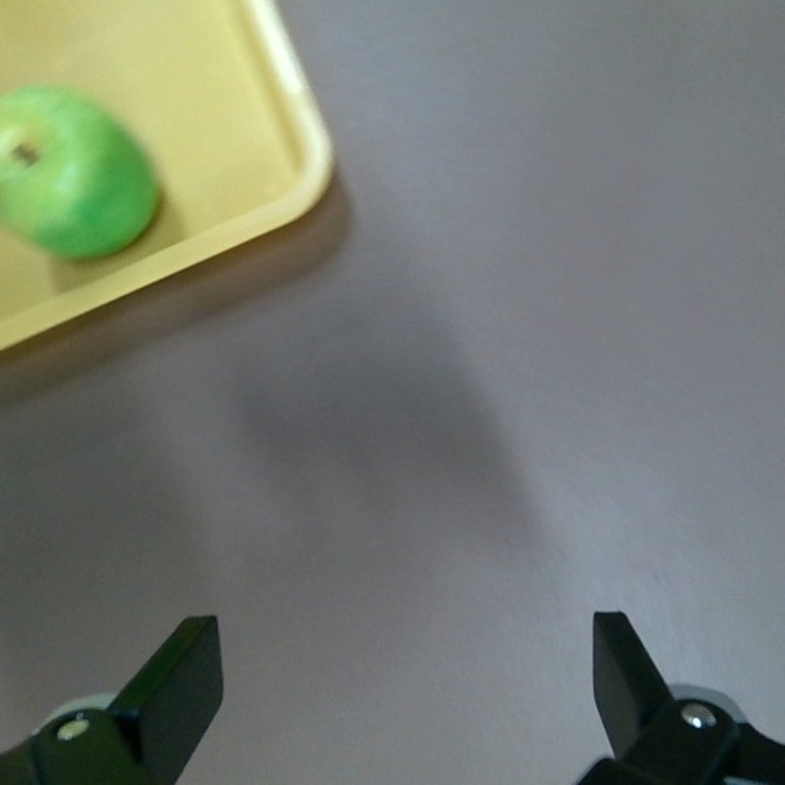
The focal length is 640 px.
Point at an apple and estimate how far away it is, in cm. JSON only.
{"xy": [59, 172], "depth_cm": 29.2}
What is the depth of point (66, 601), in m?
0.33
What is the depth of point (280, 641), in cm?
32.0
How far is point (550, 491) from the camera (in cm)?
31.9
